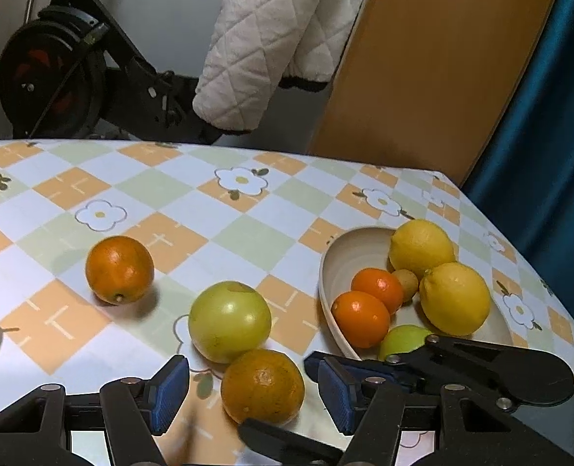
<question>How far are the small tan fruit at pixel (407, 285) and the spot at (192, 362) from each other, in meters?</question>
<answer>0.178</answer>
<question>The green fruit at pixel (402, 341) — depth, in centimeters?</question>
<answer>21.4</answer>
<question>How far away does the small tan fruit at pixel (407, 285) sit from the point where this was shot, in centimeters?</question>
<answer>28.3</answer>
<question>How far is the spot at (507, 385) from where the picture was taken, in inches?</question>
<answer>5.2</answer>
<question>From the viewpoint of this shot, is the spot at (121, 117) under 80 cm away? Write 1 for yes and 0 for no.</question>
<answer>0</answer>
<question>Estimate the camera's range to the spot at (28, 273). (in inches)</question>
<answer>8.0</answer>
